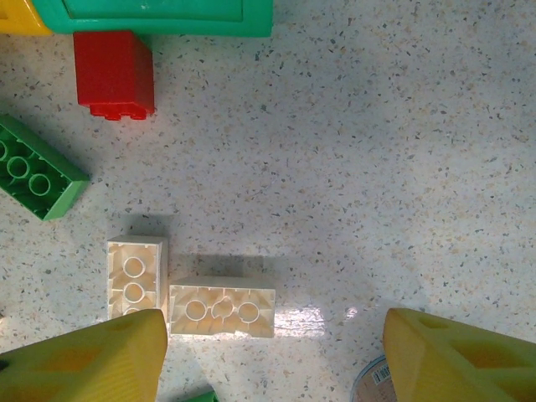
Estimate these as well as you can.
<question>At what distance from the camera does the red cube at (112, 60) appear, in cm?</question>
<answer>roughly 17.5 cm</answer>
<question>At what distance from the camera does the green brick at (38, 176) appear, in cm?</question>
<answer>roughly 19.3 cm</answer>
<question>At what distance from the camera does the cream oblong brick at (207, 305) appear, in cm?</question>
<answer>roughly 19.9 cm</answer>
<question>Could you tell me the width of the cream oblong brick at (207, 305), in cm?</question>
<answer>roughly 3.3 cm</answer>
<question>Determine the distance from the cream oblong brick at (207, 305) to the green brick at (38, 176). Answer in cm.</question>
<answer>roughly 12.7 cm</answer>
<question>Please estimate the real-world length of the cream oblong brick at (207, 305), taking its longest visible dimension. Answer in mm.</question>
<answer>roughly 63 mm</answer>
